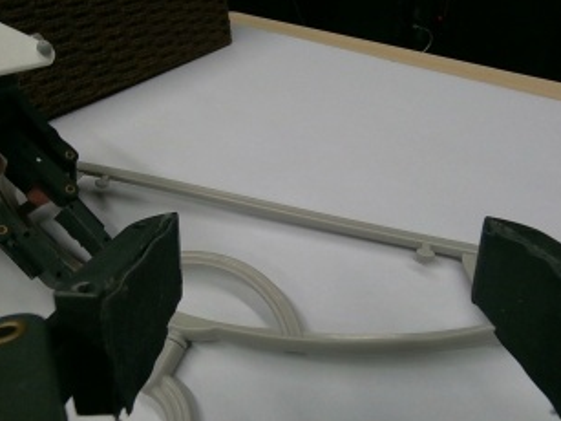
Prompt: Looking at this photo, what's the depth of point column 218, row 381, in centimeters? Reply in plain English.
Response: In this image, the depth of point column 218, row 381 is roughly 19.2cm.

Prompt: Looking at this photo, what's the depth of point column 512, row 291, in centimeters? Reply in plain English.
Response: In this image, the depth of point column 512, row 291 is roughly 8.5cm.

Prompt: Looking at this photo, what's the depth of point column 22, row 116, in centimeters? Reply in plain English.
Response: In this image, the depth of point column 22, row 116 is roughly 23.5cm.

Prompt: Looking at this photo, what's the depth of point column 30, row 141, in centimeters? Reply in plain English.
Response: In this image, the depth of point column 30, row 141 is roughly 23.8cm.

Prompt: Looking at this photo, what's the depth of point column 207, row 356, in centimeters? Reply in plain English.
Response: In this image, the depth of point column 207, row 356 is roughly 20.3cm.

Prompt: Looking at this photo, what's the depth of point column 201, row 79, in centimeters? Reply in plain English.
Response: In this image, the depth of point column 201, row 79 is roughly 45.8cm.

